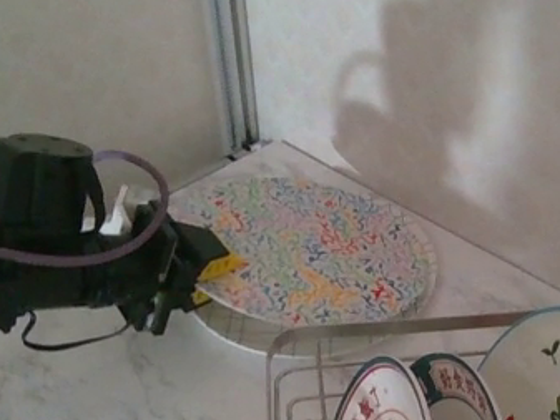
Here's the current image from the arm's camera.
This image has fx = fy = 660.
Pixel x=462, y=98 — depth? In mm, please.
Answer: Approx. 604 millimetres.
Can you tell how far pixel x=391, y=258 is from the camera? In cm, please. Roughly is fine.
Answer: Approx. 65 centimetres.
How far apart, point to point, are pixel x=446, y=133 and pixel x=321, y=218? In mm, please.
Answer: Approx. 164 millimetres.
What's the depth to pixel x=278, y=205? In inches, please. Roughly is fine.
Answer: Approx. 29 inches.
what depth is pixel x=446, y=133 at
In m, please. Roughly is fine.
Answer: Approx. 0.64 metres.
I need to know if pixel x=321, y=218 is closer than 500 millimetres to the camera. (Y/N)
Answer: N.
